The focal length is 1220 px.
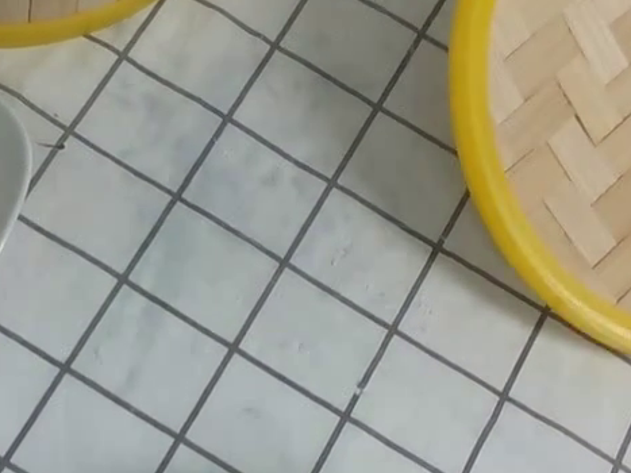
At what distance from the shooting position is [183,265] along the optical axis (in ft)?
1.498

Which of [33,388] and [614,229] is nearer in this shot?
[33,388]

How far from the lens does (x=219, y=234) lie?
1.526ft

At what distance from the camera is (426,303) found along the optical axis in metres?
0.477

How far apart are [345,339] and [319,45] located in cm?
12.6

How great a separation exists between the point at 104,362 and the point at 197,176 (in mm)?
84

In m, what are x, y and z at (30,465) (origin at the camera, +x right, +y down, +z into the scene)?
(-0.098, 0.079, 0.412)

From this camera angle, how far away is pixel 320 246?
0.475m

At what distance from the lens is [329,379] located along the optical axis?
0.454 meters

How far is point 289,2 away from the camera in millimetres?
515

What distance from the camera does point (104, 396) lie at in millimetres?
429

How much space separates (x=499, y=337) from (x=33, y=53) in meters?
0.211

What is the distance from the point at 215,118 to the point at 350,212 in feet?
0.212

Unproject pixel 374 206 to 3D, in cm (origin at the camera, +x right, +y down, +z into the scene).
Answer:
(2.3, -1.2, 48.7)

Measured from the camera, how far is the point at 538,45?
1.633 feet

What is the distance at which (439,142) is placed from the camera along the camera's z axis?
506mm

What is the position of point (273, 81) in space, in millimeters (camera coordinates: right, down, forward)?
(-17, -62, 498)

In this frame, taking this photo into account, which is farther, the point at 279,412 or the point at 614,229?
the point at 614,229

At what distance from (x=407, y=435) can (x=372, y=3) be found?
18.4cm

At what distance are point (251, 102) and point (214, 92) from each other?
0.61 inches
